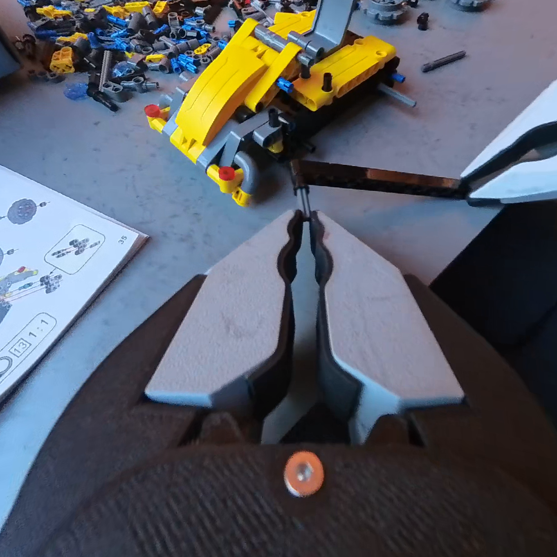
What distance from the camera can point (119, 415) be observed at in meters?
0.067

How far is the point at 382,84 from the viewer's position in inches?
7.60

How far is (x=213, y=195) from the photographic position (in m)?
0.181

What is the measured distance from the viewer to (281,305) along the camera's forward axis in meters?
0.087

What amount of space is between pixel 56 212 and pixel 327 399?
17.3 centimetres

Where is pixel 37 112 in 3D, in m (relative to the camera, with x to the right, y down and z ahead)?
(-0.154, -0.110, 0.218)

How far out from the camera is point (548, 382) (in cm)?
21.2

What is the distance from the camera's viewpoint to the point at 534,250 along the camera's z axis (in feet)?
0.859

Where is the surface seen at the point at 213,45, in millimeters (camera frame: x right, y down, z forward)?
(-47, -176, 233)

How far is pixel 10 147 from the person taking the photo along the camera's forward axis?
0.205m

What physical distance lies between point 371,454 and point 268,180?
156 millimetres

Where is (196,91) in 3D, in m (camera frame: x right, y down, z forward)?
(-0.040, -0.097, 0.162)

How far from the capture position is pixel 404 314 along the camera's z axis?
0.081 metres

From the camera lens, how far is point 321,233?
11.4cm

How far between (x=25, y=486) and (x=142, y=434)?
0.058ft
